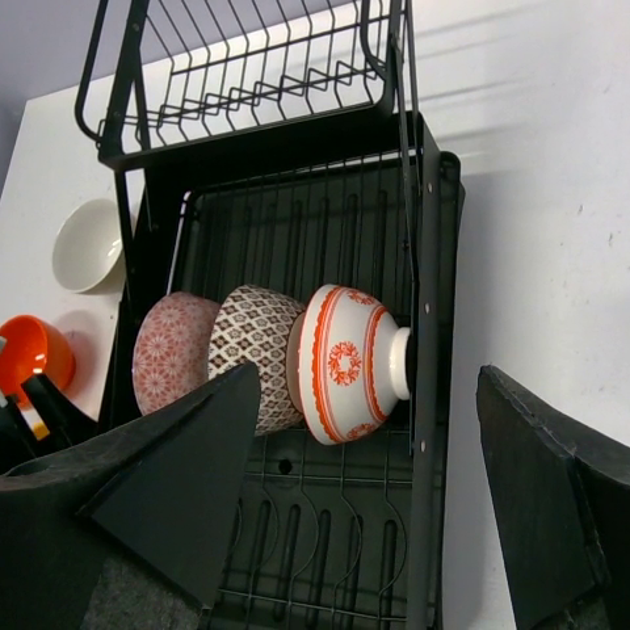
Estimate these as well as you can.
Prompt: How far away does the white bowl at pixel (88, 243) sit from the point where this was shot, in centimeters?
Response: 61.0cm.

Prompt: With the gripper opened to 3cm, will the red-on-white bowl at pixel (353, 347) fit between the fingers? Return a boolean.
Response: false

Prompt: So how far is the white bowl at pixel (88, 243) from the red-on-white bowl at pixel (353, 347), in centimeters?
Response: 45.0cm or so.

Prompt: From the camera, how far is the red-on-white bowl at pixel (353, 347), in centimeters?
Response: Close to 32.5cm.

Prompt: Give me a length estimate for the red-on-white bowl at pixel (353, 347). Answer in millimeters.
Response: It comes to about 99mm.

